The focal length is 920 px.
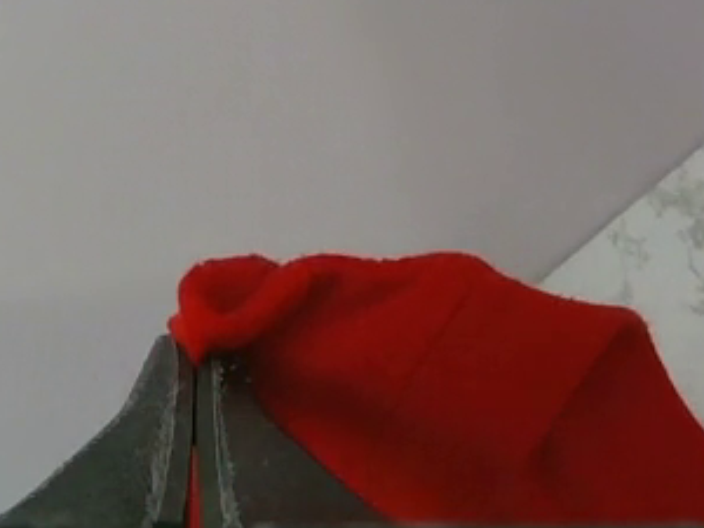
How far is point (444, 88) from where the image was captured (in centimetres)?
57.9

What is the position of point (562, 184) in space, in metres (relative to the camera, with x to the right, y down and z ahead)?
(0.142, -0.055, 0.658)

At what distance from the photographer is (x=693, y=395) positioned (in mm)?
594

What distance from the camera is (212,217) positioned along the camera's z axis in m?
0.615

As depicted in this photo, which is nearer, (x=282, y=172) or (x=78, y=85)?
(x=78, y=85)

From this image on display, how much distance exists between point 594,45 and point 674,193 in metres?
0.135

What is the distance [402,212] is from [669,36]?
198 mm

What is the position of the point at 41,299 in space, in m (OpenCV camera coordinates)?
(-0.224, 0.026, 0.638)

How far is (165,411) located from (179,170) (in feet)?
1.603

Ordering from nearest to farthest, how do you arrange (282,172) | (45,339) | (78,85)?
(78,85) < (282,172) < (45,339)

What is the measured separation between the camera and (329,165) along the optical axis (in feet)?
1.980

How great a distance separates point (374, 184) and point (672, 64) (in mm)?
198

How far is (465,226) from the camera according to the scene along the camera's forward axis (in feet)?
2.192

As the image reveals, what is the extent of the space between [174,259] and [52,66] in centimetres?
17.5

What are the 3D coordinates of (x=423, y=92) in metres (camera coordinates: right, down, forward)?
(0.043, -0.106, 0.577)

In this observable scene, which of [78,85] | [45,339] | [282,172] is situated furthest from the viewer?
[45,339]

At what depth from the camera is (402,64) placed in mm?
559

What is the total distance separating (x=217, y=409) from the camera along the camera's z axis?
10.9 centimetres

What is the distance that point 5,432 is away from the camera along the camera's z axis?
738mm

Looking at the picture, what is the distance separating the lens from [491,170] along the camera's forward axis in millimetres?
636

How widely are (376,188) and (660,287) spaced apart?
19.6 cm

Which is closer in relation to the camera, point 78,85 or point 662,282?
point 78,85
